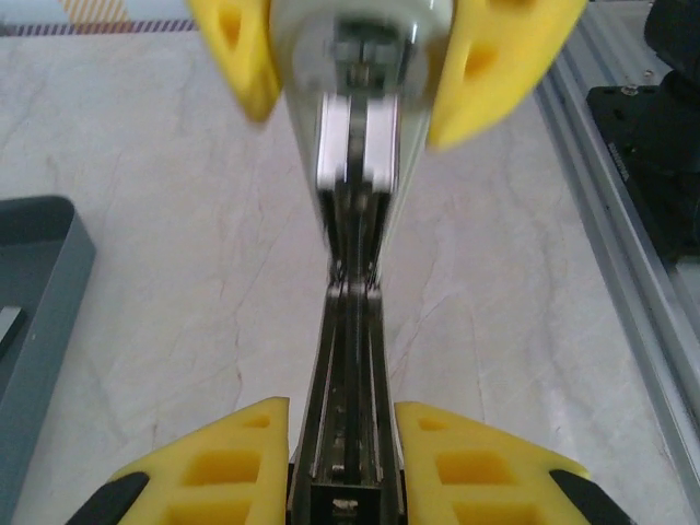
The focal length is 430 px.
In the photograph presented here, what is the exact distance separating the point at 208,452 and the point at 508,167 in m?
0.347

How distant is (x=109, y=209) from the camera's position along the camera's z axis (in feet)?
1.160

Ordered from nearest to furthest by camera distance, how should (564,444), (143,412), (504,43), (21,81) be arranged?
(504,43) < (564,444) < (143,412) < (21,81)

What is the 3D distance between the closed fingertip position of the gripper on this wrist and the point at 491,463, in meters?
0.033

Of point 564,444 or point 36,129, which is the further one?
point 36,129

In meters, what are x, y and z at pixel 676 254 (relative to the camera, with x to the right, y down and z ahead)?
(0.226, -0.007, 0.288)

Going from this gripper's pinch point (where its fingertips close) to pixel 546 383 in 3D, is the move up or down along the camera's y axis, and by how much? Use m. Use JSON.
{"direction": "down", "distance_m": 0.034}

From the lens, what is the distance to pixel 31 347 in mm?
238

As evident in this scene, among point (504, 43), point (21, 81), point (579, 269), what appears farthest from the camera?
point (21, 81)

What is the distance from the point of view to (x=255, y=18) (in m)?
0.079

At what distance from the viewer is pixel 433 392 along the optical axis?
0.249 meters

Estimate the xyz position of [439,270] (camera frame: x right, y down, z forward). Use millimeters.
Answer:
(66, 5, 299)

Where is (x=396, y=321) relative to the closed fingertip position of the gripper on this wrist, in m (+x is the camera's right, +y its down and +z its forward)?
(0.033, 0.002, 0.185)

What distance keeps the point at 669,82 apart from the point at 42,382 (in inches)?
18.15

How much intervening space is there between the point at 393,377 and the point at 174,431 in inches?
5.11

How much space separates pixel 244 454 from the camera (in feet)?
0.225

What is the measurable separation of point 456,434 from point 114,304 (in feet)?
0.942

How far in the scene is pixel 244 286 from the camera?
0.301 meters

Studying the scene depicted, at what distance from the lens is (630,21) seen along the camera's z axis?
48.6 centimetres

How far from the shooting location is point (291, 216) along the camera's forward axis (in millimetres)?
338

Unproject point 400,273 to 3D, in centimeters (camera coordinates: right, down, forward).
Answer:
(4.0, 0.7, 30.0)

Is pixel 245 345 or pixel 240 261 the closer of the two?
pixel 245 345

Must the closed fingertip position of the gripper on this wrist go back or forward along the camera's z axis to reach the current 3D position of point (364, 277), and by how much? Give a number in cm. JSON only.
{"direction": "back", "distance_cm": 1.9}

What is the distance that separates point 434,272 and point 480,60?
9.03 inches

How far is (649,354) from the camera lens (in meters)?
0.255

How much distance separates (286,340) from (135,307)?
11.1 centimetres

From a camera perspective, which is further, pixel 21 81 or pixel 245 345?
pixel 21 81
